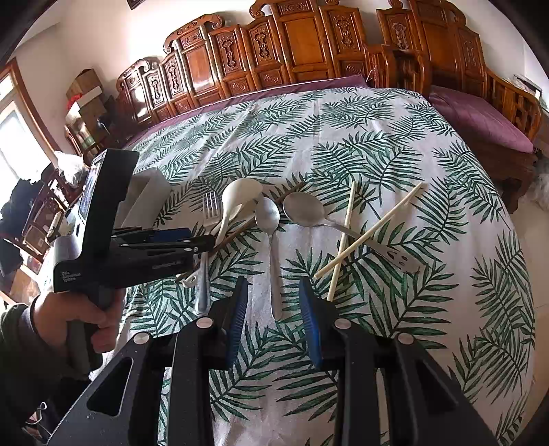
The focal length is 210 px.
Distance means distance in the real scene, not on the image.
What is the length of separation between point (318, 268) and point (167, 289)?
18.3 centimetres

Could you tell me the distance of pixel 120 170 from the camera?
11.7 centimetres

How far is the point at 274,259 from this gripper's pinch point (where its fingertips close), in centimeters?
9.2

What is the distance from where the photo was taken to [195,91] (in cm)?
117.2

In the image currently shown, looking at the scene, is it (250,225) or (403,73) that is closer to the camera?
(250,225)

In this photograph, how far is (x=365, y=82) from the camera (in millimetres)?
760

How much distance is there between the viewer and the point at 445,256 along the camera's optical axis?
16.2 centimetres

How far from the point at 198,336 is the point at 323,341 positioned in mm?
47

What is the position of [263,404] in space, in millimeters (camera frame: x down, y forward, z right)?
(144, 133, -8)

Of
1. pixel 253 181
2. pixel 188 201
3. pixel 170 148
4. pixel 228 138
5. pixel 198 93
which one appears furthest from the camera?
pixel 198 93

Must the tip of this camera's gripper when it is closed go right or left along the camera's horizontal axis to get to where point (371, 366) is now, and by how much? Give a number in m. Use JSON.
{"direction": "right", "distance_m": 0.032}

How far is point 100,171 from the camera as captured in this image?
10.4 centimetres

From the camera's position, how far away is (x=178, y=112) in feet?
4.279

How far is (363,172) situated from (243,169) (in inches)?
7.52

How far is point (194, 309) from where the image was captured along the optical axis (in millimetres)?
207

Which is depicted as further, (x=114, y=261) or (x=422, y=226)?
(x=422, y=226)

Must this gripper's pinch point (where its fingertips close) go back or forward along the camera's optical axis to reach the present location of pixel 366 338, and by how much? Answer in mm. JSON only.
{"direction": "back", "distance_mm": 60}

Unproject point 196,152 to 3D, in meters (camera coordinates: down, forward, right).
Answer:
(-0.184, 0.445, -0.179)

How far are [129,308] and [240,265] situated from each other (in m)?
0.177

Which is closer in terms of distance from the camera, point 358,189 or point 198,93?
point 358,189

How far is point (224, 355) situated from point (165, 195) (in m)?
0.360

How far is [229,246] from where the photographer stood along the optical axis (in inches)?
9.76

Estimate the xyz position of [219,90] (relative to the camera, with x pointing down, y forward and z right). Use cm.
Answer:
(-93.0, 113.7, -35.3)

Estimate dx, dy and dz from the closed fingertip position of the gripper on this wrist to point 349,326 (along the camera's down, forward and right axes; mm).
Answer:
(3, -51, 31)

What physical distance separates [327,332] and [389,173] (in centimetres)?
25.0

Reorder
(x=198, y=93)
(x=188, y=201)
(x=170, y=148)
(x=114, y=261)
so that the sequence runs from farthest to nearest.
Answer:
(x=198, y=93) → (x=170, y=148) → (x=188, y=201) → (x=114, y=261)

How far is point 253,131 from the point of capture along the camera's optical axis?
1.393 ft
